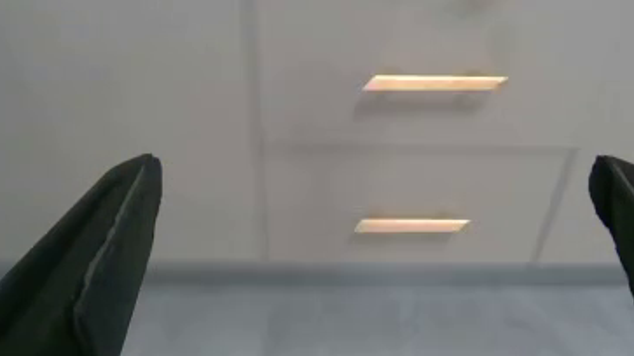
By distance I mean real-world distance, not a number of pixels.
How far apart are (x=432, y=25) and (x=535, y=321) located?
48.6 centimetres

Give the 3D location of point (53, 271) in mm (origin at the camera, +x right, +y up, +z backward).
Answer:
(-43, -15, -94)

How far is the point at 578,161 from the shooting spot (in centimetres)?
75.1

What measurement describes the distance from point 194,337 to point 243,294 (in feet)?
0.327

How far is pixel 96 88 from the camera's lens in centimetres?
67.4

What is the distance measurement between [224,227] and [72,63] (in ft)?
0.987

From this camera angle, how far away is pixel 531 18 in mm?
621

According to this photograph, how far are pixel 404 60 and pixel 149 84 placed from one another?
11.70 inches

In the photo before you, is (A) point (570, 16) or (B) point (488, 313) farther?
(B) point (488, 313)

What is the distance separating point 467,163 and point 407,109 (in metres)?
0.123

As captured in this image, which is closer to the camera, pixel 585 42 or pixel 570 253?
pixel 585 42

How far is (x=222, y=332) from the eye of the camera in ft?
2.759

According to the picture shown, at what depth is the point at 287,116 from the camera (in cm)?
69.9

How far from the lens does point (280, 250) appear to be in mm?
867

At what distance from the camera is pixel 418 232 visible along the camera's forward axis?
84.5cm

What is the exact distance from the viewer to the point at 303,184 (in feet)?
2.531

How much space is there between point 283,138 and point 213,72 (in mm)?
122

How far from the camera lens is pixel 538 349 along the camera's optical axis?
2.636 feet

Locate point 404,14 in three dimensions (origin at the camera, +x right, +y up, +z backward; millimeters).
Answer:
(95, 177, -615)

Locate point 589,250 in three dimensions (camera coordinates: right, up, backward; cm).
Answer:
(43.3, -11.6, -88.5)

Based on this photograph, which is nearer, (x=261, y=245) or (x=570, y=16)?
(x=570, y=16)
